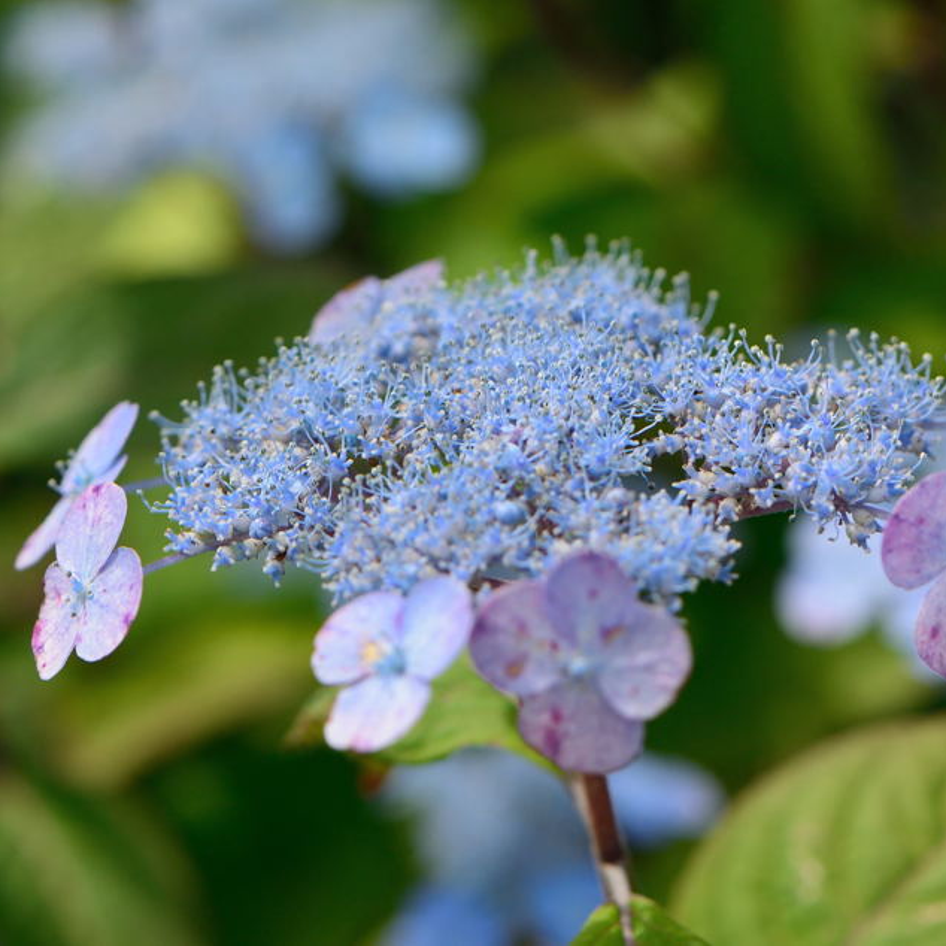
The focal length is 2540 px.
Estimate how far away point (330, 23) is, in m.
0.57
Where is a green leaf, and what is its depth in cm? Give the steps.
Location: (439, 721)
Edges: (288, 731), (515, 718)
Span in the image = sqrt((515 - 288)^2 + (731 - 718)^2) = 227 px
True span: about 2.9 cm
Distance from the camera = focal length * true span / span in the image = 2540 * 2.9 / 227 = 32.4 cm
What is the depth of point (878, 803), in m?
0.36
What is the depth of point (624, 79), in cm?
60.2
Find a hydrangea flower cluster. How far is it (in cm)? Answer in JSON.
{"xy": [545, 494], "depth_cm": 27.5}
